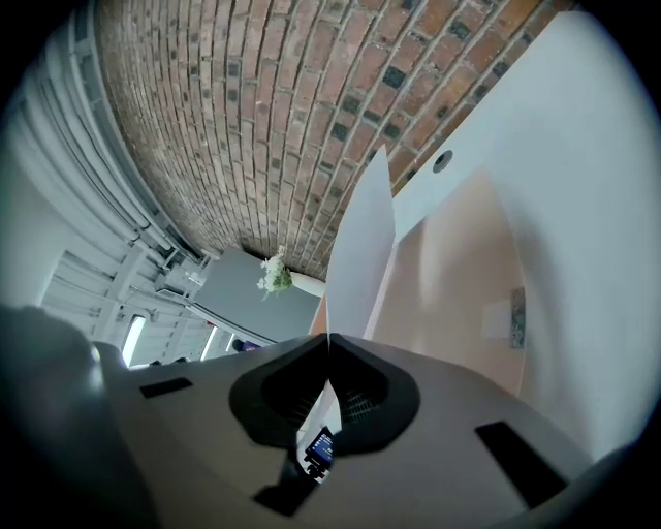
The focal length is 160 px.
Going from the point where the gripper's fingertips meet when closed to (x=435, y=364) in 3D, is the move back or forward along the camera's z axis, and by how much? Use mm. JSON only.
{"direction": "back", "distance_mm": 44}

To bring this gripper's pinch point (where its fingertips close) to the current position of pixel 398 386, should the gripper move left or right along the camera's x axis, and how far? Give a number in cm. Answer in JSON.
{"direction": "right", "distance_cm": 3.4}

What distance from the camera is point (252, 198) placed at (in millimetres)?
680

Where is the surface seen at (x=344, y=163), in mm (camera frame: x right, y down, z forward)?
(40, -292, 426)

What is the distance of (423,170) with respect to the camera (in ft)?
1.085

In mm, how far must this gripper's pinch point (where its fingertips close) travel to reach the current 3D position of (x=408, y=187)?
438

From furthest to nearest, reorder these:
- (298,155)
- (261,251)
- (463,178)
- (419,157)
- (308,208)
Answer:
1. (261,251)
2. (308,208)
3. (298,155)
4. (419,157)
5. (463,178)

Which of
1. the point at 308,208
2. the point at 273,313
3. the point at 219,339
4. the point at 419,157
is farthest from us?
the point at 219,339

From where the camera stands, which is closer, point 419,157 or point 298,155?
point 419,157

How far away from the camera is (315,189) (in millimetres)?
540

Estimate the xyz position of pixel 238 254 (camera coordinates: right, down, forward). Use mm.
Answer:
(-709, -47, 1089)

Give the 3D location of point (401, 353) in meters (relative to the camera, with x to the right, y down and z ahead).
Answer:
(0.040, 0.053, 0.077)

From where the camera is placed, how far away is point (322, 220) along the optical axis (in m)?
0.675

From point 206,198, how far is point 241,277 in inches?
22.69

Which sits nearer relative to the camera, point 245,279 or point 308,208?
point 308,208

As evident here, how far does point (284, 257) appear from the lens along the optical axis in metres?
1.146

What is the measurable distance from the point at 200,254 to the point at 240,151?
2459 mm

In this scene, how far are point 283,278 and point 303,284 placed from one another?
9.5 cm

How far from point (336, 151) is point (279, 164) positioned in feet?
0.709

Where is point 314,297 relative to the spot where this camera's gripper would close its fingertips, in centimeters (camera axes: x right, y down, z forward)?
(-11.9, 21.9, 104.5)

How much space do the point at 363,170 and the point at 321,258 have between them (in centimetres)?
62.3

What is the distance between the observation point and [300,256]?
104.6 centimetres

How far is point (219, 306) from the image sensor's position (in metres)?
0.902

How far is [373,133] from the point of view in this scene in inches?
12.95

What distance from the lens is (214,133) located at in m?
0.405

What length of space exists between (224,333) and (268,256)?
4.522m

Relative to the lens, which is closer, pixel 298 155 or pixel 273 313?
pixel 298 155
